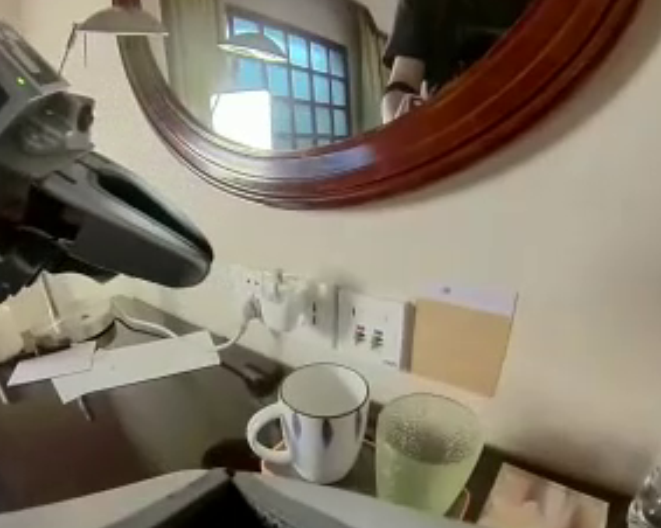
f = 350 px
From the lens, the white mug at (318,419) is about 260 millimetres away.
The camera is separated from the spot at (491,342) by 359 millimetres.
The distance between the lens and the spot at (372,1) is 323 millimetres.
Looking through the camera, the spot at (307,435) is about 268 millimetres away.
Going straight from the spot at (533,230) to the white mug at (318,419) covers 249 millimetres.
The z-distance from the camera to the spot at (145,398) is 420 millimetres.
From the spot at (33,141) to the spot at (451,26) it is 336 millimetres.
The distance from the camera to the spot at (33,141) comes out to 132 millimetres.
